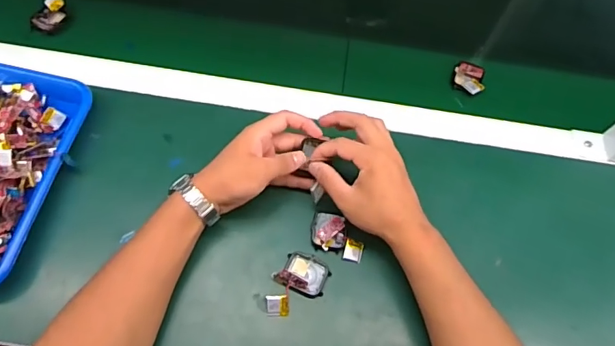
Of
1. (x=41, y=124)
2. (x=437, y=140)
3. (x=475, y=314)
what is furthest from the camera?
(x=437, y=140)

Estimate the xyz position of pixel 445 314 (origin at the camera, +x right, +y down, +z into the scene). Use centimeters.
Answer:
(12.3, 12.6, 41.0)

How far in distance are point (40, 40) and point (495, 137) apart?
57.8 centimetres

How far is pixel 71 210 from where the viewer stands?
48.7 cm

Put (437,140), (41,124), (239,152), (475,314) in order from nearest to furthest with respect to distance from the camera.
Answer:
(475,314) < (239,152) < (41,124) < (437,140)

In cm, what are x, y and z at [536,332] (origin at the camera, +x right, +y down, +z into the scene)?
(23.6, 16.5, 47.5)

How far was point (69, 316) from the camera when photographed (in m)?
0.383

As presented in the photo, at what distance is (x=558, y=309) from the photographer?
0.487 meters

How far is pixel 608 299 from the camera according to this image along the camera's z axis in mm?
502

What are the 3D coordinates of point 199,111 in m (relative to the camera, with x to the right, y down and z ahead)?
(-0.128, -0.073, 0.542)

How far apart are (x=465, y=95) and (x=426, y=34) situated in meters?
0.611

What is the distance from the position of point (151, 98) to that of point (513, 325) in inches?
18.55

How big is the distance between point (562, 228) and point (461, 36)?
71.8cm

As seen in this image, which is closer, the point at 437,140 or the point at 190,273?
the point at 190,273

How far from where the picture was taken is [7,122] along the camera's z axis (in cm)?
48.6

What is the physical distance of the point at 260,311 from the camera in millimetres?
461

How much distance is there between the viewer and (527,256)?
0.507m

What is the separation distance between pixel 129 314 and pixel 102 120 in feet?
0.759

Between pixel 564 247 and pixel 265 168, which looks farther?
pixel 564 247

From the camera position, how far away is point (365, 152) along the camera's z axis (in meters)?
0.439

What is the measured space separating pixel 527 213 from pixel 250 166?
0.322 m

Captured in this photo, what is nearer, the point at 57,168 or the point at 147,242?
the point at 147,242

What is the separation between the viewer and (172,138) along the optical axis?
53.5 cm
